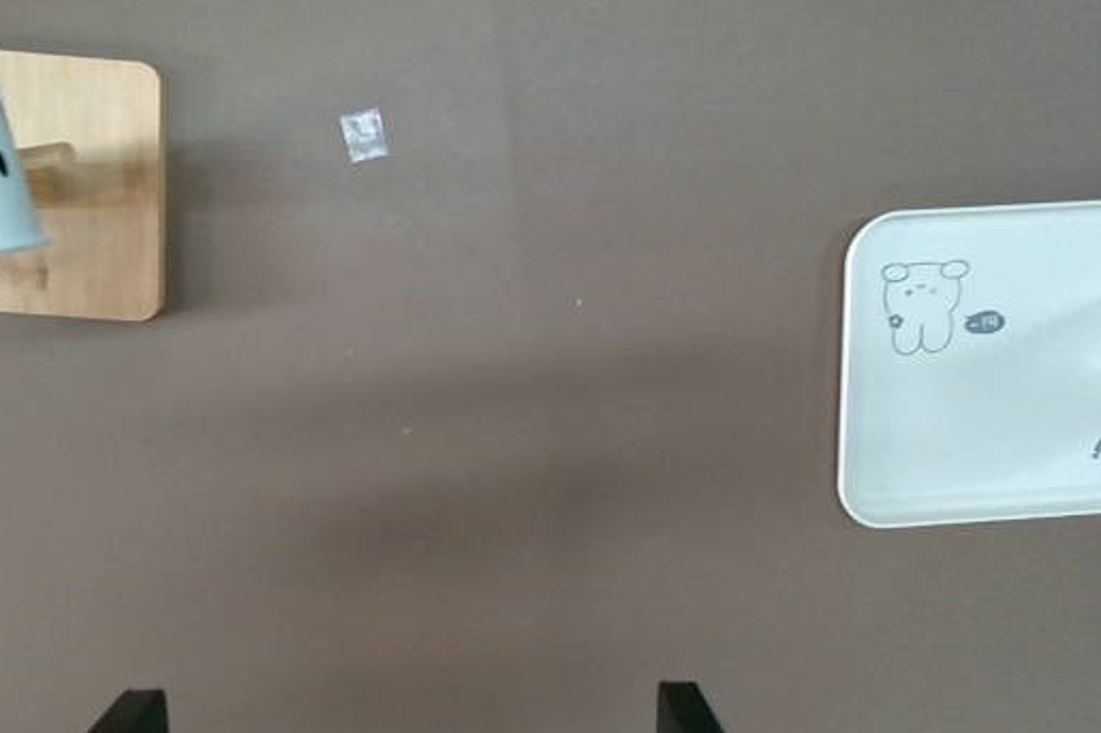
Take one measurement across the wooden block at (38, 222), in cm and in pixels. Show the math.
Actual size: about 16.0 cm
Endpoints: (32, 312), (50, 56)
Size in pixels = sqrt((50 - 32)^2 + (312 - 56)^2) = 257 px
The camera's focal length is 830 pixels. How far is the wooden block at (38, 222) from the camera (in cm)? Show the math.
Distance from the camera = focal length * actual size / size in pixels = 830 * 16.0 / 257 = 51.7 cm
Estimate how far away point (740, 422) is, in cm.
57.1
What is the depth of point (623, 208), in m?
0.541
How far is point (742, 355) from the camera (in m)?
0.562
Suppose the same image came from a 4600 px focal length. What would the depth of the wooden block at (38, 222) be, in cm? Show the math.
Distance from the camera = focal length * actual size / size in pixels = 4600 * 16.0 / 257 = 286.4 cm
